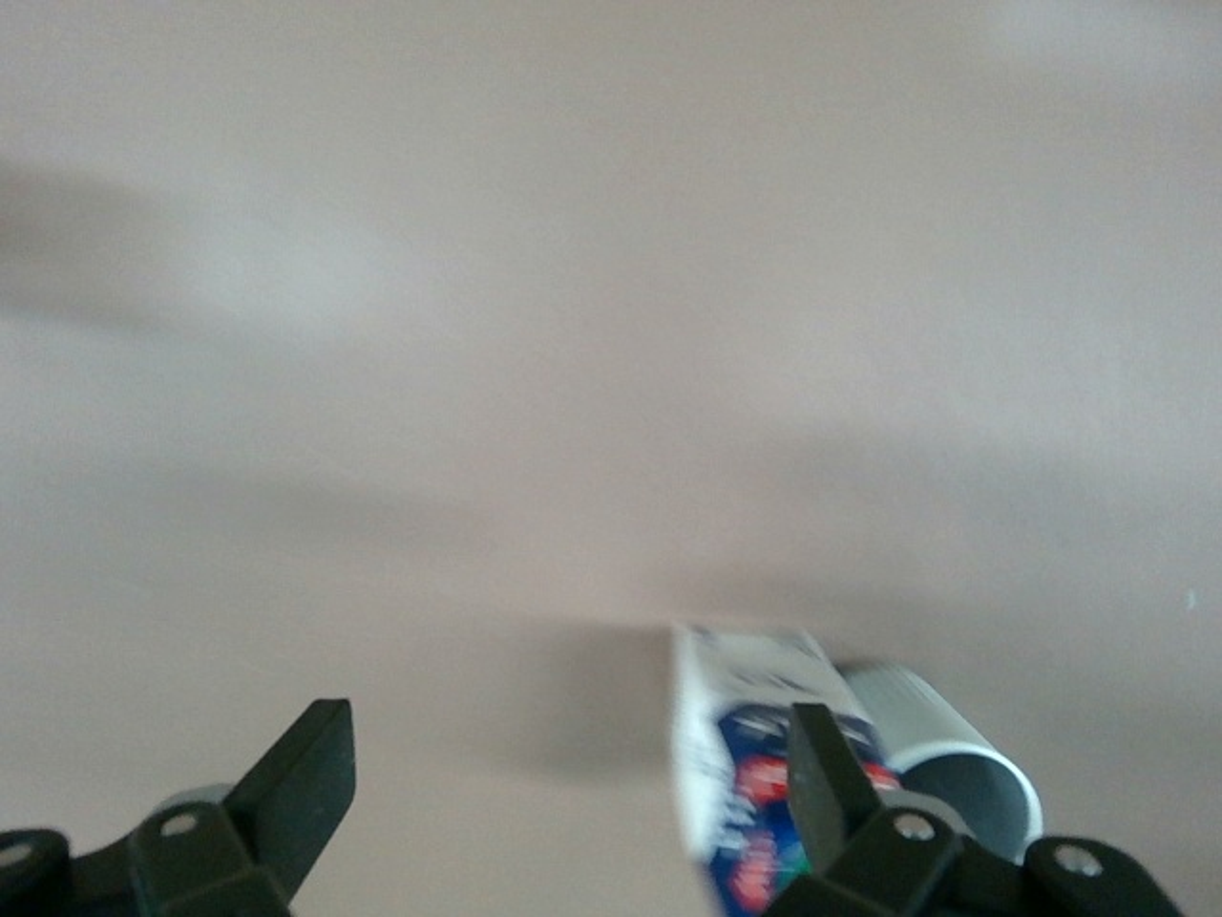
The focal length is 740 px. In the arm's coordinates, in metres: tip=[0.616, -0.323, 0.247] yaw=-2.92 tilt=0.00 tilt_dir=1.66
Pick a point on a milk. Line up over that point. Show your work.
Milk: at (745, 803)
Going straight down, the gripper lands at: (599, 539)
Gap right in the picture ~ 0.057 m
Gap up in the picture ~ -0.076 m
Picture right, in the arm's axes = (cos(yaw), sin(yaw)) = (cos(-2.92), sin(-2.92)) = (-0.976, -0.220)
Picture up, in the arm's axes = (-sin(yaw), cos(yaw)) = (0.220, -0.976)
Move = gap right * picture right + gap up * picture up = 0.057 * (-0.976, -0.220) + (-0.076) * (0.220, -0.976) = (-0.072, 0.062) m
Target = tip + move = (0.616, -0.323) + (-0.072, 0.062) = (0.544, -0.261) m
Length of the move = sqrt((-0.072)**2 + 0.062**2) = 0.095 m
Lined up before moving (within 0.02 m)? 0.095 >= 0.02, so no
